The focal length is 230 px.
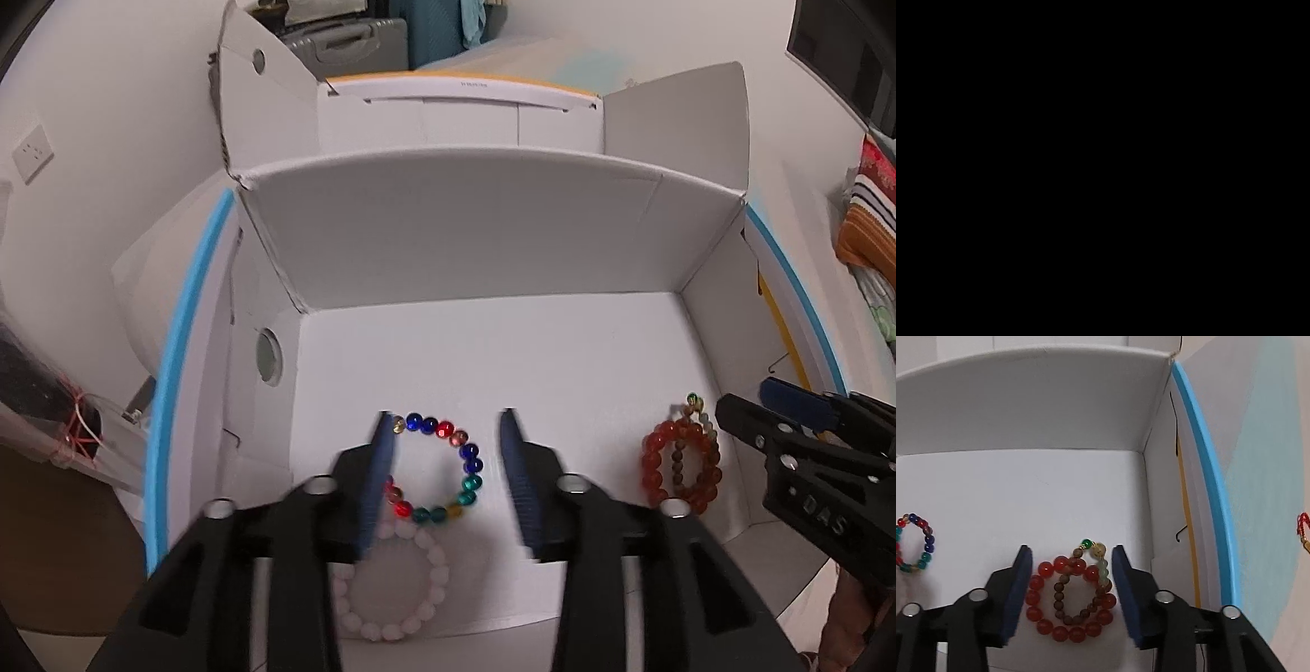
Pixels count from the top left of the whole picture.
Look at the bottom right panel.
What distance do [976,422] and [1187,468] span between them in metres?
0.189

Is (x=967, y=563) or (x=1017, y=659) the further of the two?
(x=967, y=563)

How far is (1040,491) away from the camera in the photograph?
0.215m

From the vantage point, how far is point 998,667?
14.7 centimetres

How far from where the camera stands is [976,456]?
226mm

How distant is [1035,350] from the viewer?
0.426 feet

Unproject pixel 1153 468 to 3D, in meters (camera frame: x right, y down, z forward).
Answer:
(0.047, -0.033, 0.209)

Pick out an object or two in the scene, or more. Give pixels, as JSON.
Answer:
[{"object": "brown bracelet", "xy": [1081, 589]}]

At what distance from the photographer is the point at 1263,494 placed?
242 millimetres

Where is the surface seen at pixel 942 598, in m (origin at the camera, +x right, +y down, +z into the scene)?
(-0.146, 0.091, 0.164)

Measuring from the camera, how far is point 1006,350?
4.97 inches

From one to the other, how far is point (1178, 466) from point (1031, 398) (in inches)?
5.00

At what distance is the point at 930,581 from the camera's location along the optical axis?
0.168 m

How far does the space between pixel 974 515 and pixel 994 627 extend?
0.168m

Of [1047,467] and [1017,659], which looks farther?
[1047,467]

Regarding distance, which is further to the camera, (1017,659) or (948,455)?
(948,455)

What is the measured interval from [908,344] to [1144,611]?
0.425 meters

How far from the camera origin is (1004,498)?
210 millimetres
